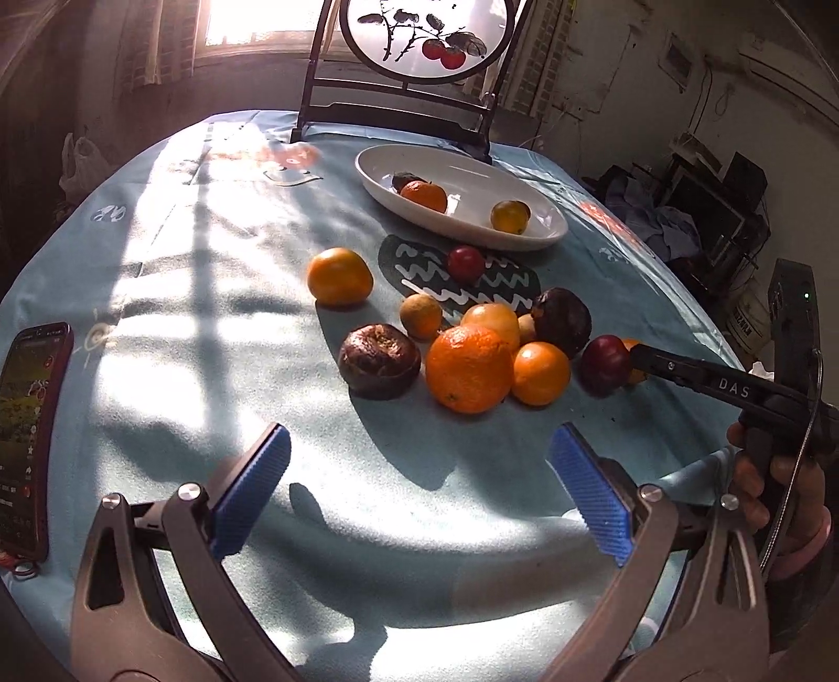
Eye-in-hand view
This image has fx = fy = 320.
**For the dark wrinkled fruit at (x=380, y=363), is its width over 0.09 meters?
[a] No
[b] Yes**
[a] No

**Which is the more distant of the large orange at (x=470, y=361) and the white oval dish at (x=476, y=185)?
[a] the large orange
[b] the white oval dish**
[b] the white oval dish

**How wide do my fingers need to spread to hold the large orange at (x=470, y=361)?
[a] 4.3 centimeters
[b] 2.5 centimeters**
[a] 4.3 centimeters

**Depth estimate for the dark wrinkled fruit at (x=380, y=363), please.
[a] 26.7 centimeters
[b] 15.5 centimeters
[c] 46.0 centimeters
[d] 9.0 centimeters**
[b] 15.5 centimeters

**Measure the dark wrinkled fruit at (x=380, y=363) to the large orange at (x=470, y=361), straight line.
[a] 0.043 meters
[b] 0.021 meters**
[a] 0.043 meters

